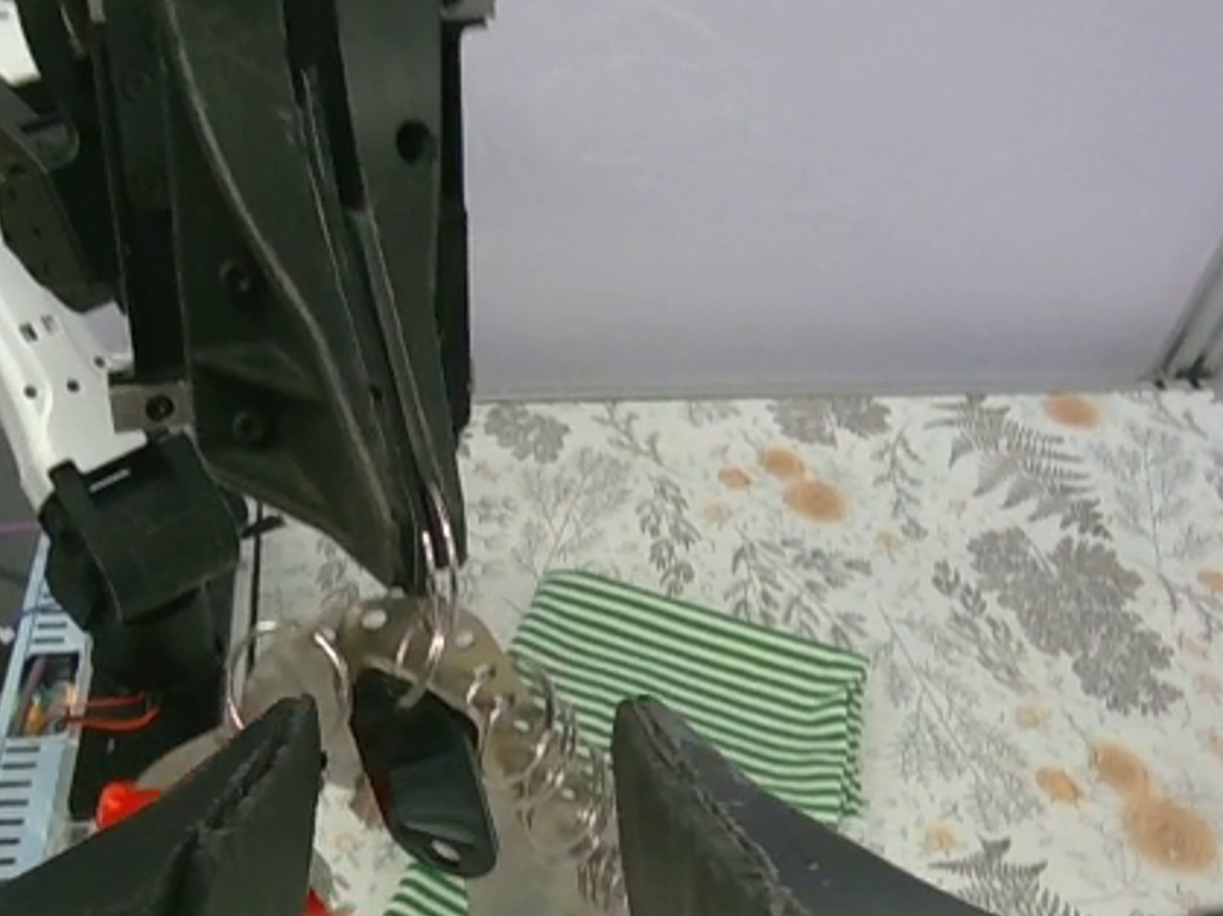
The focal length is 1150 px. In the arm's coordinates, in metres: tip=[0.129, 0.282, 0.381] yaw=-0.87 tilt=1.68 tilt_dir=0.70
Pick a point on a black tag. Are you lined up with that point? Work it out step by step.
Black tag: at (421, 768)
Where the gripper would land, going straight down: below the image
Gap right in the image ≈ -0.007 m
Gap up in the image ≈ 0.018 m
Image right, in the arm's axes = (cos(yaw), sin(yaw)) = (cos(-0.87), sin(-0.87)) = (0.645, -0.764)
Image up, in the arm's axes = (-sin(yaw), cos(yaw)) = (0.764, 0.645)
Move = gap right * image right + gap up * image up = -0.007 * (0.645, -0.764) + 0.018 * (0.764, 0.645) = (0.009, 0.017) m
Target = tip + move = (0.129, 0.282) + (0.009, 0.017) = (0.138, 0.299) m
Length of the move = sqrt(0.009^2 + 0.017^2) = 0.019 m
Lined up (within 0.02 m)? 0.019 < 0.02, so yes
